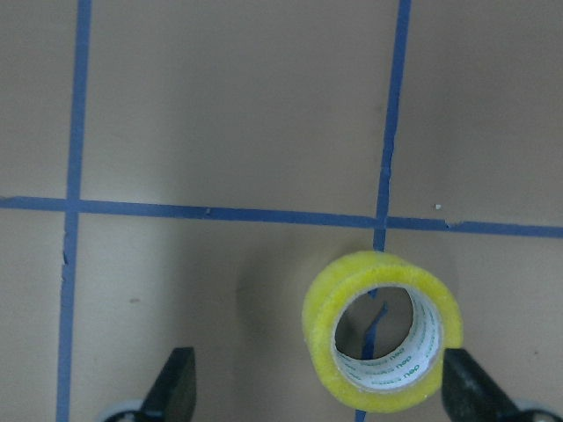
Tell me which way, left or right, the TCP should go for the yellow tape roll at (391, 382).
right
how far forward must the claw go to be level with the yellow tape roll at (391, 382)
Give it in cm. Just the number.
12.3
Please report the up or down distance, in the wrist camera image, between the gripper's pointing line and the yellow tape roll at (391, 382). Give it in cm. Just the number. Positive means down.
+7.8
